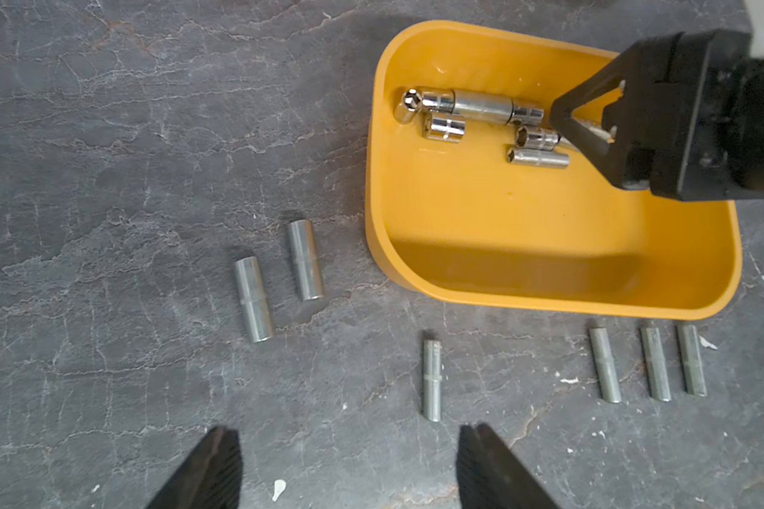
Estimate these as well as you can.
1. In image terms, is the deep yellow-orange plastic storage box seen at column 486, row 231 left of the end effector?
no
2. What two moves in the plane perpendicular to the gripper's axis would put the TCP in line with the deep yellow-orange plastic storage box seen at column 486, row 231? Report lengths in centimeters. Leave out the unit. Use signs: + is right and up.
[10.1, -6.4]
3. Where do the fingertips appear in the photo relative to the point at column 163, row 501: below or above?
above
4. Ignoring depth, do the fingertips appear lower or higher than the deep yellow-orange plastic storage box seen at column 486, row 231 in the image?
lower
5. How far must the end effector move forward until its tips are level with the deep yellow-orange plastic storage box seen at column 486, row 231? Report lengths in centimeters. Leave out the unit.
20.1
